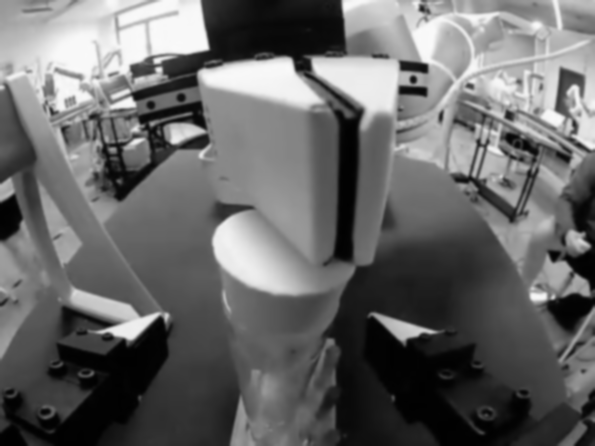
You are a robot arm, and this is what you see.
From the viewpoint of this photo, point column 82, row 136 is 3.42 metres away.
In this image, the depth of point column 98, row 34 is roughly 3.59 metres.
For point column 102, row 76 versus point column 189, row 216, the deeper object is point column 102, row 76.
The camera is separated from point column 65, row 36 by 2.72 metres.
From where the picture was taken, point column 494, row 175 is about 2.56 metres away.
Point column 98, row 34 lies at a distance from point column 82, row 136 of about 2.60 metres.
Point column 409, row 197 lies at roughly 0.49 metres from the camera.
